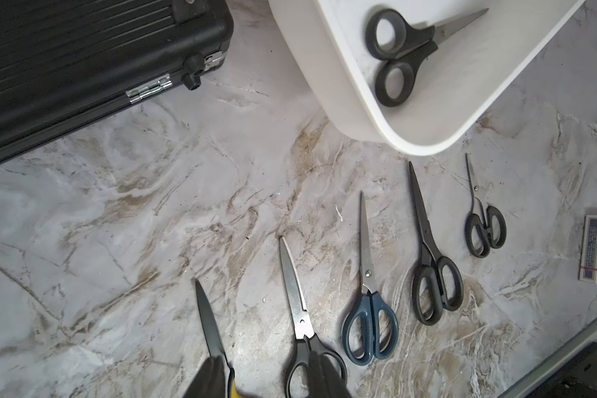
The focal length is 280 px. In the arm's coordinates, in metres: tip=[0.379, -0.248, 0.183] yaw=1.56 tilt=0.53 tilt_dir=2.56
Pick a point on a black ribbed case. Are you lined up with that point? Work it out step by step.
Black ribbed case: at (21, 33)
Going straight down, the gripper lands at: (212, 261)
Error right in the picture: about -0.109 m
Error up in the picture: about 0.138 m
Picture right, in the arm's axes = (cos(yaw), sin(yaw)) = (cos(1.56), sin(1.56)) = (0.011, 1.000)
Picture up, in the arm's axes = (-sin(yaw), cos(yaw)) = (-1.000, 0.011)
Move = error right * picture right + error up * picture up = -0.109 * (0.011, 1.000) + 0.138 * (-1.000, 0.011) = (-0.139, -0.107) m
Goal = tip + move = (0.379, -0.248) + (-0.139, -0.107) = (0.240, -0.355) m
Distance to move = sqrt((-0.139)^2 + (-0.107)^2) = 0.175 m
Lined up (within 0.02 m)? 0.175 >= 0.02, so no
